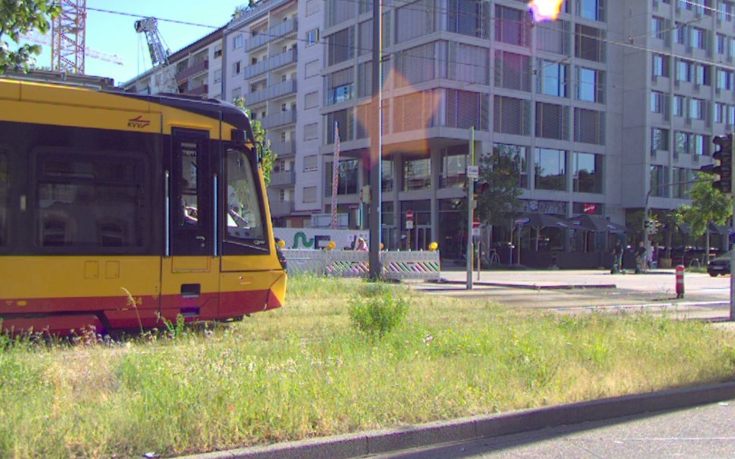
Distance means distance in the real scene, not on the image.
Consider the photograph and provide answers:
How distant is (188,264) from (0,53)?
438 cm

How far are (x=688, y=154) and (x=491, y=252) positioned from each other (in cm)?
2548

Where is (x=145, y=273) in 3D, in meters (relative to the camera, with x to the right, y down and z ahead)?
(-3.01, 0.57, 9.86)

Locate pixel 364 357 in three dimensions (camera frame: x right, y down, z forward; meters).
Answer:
(-0.06, 1.35, 8.25)

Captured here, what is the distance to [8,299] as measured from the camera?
28.8 feet

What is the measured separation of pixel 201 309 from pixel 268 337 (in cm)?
207

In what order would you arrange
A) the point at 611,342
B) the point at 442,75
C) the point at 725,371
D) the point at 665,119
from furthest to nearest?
the point at 665,119
the point at 442,75
the point at 611,342
the point at 725,371

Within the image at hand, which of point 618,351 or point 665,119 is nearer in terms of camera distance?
point 618,351

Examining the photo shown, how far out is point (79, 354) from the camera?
8132mm

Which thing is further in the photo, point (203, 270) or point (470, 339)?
point (203, 270)

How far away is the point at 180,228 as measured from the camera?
409 inches

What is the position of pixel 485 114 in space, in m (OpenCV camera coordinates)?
(8.06, -7.70, 53.77)

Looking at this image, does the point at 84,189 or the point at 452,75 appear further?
the point at 452,75

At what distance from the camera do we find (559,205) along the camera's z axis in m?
58.9

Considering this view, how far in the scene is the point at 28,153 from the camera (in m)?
8.98

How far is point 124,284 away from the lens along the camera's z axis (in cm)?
1063

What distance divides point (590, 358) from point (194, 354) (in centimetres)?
406

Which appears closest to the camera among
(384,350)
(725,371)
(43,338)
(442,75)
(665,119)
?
(384,350)

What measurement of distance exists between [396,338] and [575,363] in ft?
7.62

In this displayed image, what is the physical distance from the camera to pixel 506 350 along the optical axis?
8.34m

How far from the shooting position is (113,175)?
9537 mm

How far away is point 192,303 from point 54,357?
8.30 feet

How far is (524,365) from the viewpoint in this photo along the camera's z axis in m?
7.12
